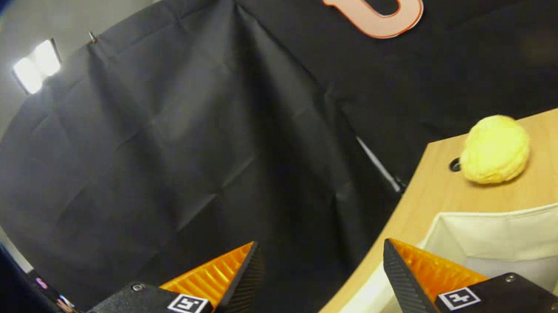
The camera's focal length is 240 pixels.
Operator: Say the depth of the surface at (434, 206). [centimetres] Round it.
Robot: 50
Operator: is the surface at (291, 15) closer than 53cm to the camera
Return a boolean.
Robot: False
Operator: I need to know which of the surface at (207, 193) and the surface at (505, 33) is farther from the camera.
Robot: surface at (207, 193)
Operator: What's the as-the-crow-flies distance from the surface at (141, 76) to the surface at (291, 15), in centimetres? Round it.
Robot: 70
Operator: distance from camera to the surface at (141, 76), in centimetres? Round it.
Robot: 87
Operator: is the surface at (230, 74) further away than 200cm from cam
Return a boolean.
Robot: False
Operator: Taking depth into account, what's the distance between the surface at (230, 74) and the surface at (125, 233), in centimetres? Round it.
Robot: 83
